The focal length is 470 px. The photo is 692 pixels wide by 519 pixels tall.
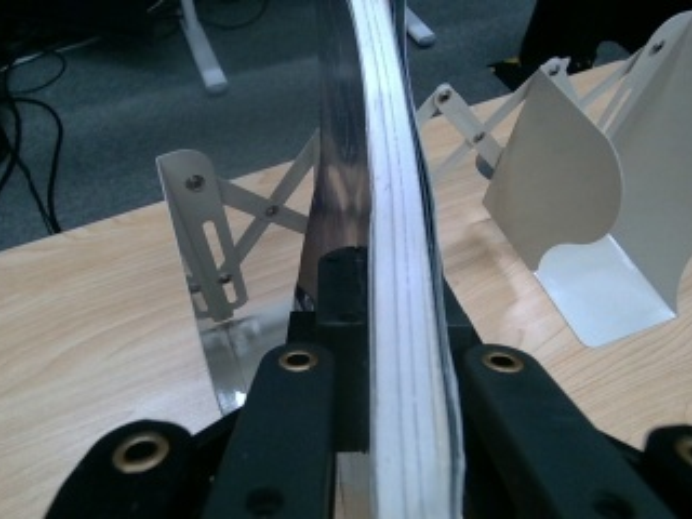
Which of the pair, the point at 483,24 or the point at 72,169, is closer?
the point at 72,169

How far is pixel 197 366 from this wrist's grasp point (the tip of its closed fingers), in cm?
25.5

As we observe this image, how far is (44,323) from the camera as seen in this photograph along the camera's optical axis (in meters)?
0.342

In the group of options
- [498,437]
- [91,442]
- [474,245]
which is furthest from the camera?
[474,245]

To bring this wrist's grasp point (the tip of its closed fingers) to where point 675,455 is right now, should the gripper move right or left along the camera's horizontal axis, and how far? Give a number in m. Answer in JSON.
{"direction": "right", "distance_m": 0.034}

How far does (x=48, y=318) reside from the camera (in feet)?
1.130

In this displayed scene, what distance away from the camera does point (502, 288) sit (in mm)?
380

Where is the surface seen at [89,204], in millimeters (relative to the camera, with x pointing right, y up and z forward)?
(-682, 147, 1208)

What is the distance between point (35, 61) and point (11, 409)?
1.658 m

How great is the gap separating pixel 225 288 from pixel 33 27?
6.058 feet

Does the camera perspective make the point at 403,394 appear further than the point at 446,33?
No

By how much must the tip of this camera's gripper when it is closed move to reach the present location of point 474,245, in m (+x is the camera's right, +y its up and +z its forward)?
(0.103, 0.019, 0.289)

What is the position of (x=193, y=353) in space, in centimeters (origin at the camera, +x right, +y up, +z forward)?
(-11.2, -6.9, 33.7)

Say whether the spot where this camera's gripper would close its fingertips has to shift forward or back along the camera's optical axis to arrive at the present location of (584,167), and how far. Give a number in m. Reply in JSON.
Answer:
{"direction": "forward", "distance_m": 0.169}

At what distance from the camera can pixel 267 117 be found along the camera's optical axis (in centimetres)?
142.4

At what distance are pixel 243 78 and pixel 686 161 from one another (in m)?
1.423

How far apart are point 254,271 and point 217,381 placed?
0.307 feet

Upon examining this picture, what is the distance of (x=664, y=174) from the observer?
34.9 cm

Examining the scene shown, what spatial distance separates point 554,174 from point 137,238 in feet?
1.065

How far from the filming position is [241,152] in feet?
4.394

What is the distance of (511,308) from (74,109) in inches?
59.28

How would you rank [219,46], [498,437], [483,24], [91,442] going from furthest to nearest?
1. [483,24]
2. [219,46]
3. [91,442]
4. [498,437]

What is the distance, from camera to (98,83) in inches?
58.19

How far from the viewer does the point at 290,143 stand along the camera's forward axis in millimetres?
1369

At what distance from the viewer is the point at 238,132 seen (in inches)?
54.44

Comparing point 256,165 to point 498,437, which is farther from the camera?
point 256,165

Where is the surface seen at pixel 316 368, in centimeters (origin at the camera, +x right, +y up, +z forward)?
(-0.5, -1.7, 7.2)
